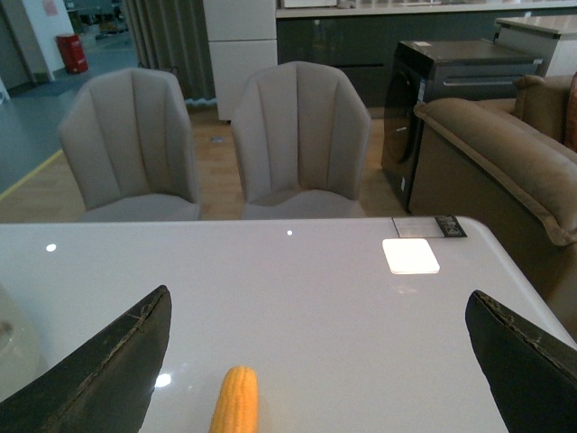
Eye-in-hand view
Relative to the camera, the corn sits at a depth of 36 centimeters.
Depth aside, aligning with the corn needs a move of 6 centimeters left and 28 centimeters down.
